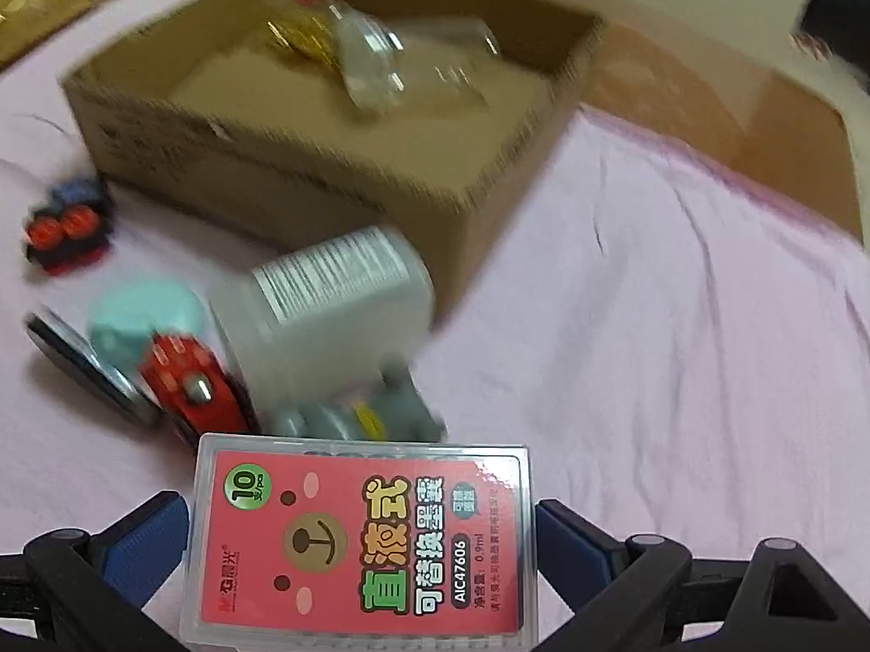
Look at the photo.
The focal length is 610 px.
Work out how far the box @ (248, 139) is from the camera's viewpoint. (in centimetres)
25.3 cm.

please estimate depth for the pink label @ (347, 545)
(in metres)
Its depth is about 0.129 m.

